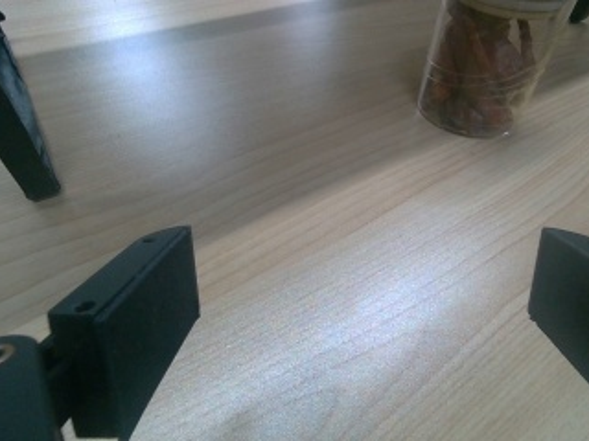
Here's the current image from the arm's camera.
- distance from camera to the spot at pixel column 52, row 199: 19.6 cm
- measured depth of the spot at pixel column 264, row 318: 15.2 cm
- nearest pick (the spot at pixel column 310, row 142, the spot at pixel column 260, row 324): the spot at pixel column 260, row 324
